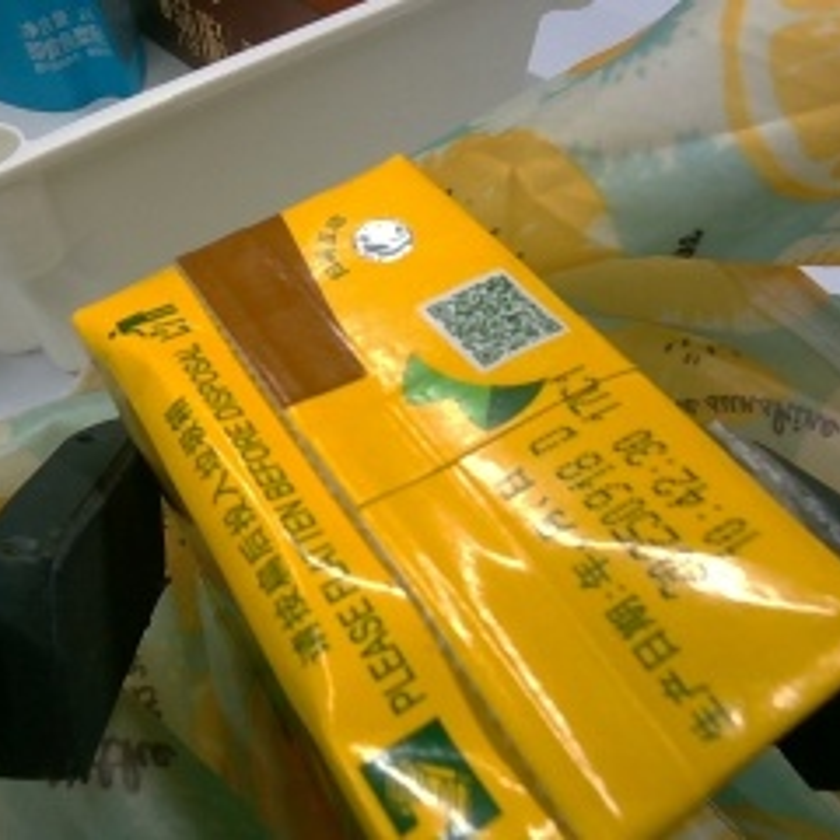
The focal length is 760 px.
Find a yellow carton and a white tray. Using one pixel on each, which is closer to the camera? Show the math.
Yellow carton: pixel (554, 617), depth ≈ 6.0 cm
White tray: pixel (1, 208), depth ≈ 14.2 cm
Compare the depths: 6.0 < 14.2
Closer to the camera: yellow carton
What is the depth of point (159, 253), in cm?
17.6
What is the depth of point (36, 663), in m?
0.066
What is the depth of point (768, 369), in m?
0.130
